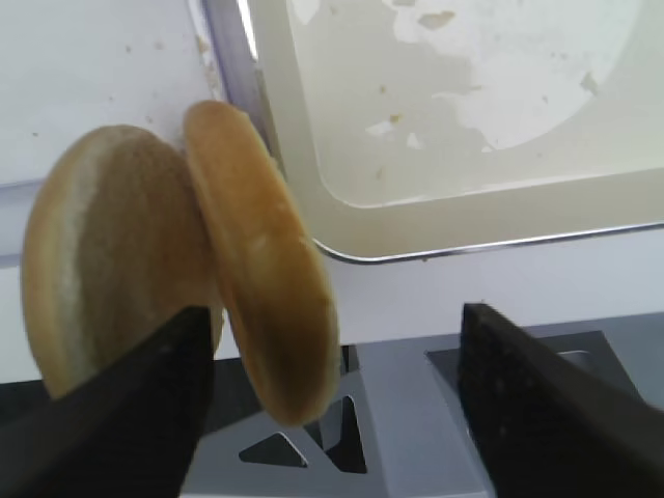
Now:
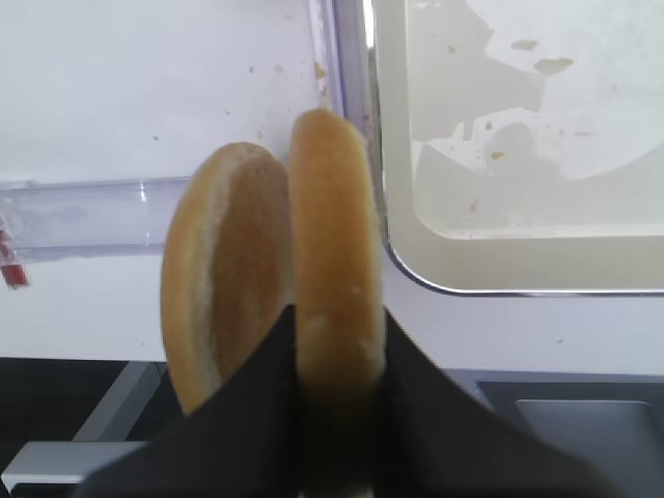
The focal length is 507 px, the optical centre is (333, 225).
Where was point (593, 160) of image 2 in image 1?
[489, 114]
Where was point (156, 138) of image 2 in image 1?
[35, 134]
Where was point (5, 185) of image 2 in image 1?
out of view
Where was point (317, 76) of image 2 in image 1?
[201, 50]
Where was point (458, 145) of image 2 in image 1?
[355, 112]
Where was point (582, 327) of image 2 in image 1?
[501, 283]
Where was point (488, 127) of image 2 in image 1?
[382, 90]
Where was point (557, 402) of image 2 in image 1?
hidden
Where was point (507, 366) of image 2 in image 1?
[436, 331]
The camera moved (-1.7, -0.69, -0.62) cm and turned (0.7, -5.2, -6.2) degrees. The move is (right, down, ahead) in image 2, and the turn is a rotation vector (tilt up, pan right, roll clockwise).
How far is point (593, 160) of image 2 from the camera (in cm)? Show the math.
In image 1: (489, 114)
Lens distortion: small
Without the rotation = (489, 114) rotated by (-0.7, 5.2, 6.2) degrees = (552, 137)
Parallax in x = 552 - 593 = -41 px
Pixels from centre = 552 - 333 = 219 px
Depth = (focal length × move right - pixels from centre × move ahead) / parallax = (507 × (-1.7) - 219 × (-0.62)) / (-41) = (-861.9 - (-135.78)) / (-41) = -726.12 / (-41) = 17.7 cm
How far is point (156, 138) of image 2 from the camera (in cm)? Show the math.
In image 1: (35, 134)
Lens distortion: small
Without the rotation = (35, 134) rotated by (-0.7, 5.2, 6.2) degrees = (105, 117)
Parallax in x = 105 - 156 = -51 px
Pixels from centre = 105 - 333 = -228 px
Depth = (focal length × move right - pixels from centre × move ahead) / parallax = (507 × (-1.7) - (-228) × (-0.62)) / (-51) = (-861.9 - 141.36) / (-51) = -1003.26 / (-51) = 19.7 cm
